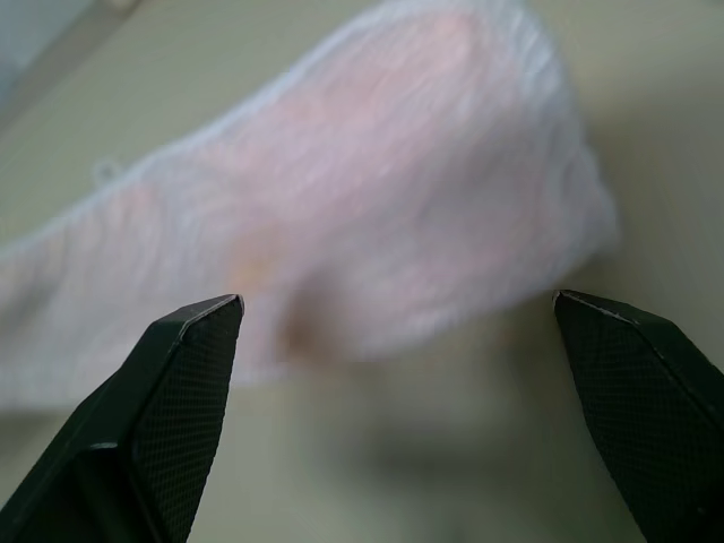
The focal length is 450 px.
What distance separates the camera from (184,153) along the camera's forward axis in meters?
0.206

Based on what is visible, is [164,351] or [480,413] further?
[480,413]

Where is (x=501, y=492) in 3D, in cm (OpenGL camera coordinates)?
(2.9, -4.5, -8.9)

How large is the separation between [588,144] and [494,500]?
0.260 feet

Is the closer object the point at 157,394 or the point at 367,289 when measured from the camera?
the point at 157,394

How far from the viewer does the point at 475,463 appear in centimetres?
9.4

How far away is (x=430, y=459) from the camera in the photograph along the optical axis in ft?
0.325

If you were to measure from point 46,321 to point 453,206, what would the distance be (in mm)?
239

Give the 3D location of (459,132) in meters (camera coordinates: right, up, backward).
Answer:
(0.029, 0.038, -0.123)

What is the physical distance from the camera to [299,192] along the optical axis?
155 mm

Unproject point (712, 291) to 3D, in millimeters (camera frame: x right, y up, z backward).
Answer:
(66, -4, -82)

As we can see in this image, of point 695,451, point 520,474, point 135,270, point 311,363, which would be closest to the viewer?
point 695,451

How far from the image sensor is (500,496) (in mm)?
89

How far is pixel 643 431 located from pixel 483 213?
58mm

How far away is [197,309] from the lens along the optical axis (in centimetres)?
8.5

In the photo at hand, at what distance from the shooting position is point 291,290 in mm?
140

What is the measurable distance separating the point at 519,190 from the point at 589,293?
0.094 feet

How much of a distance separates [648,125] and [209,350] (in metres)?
0.102

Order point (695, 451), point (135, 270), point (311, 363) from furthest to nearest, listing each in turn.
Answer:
point (135, 270) → point (311, 363) → point (695, 451)

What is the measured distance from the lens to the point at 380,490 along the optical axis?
0.332 feet

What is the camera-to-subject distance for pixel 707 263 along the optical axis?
3.27 inches

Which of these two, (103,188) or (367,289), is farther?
(103,188)
